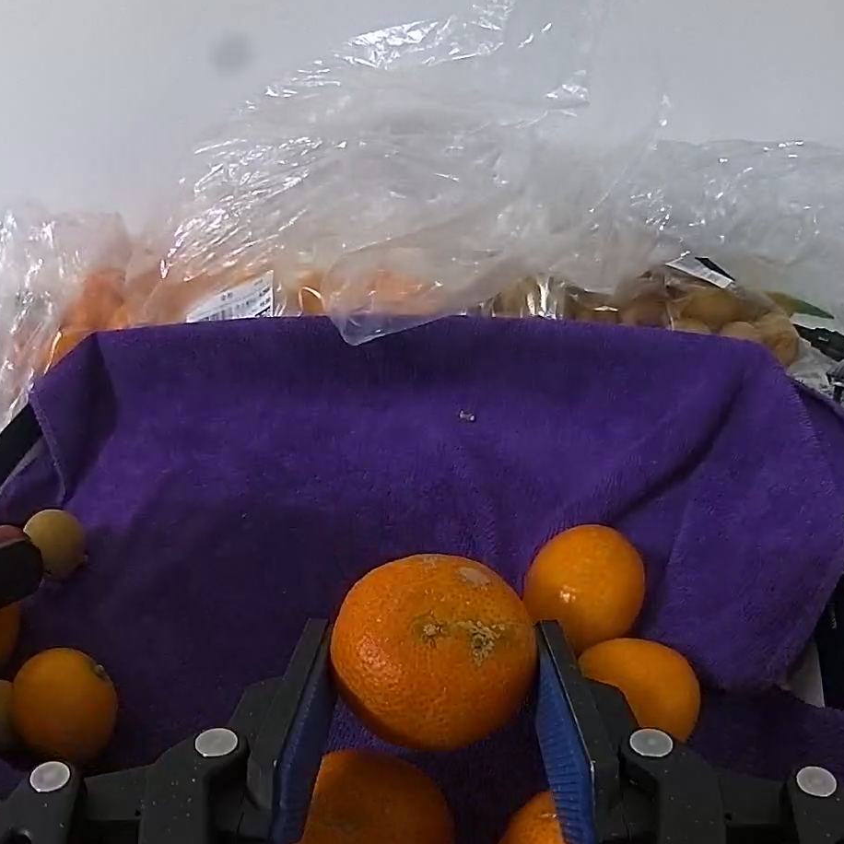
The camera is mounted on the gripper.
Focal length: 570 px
Query: Tell me if the large orange is wider than 80 mm. Format: JSON
Result: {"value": false}
Query: Report the depth value at the large orange. Give it in millimetres. Format: JSON
Result: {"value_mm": 98}
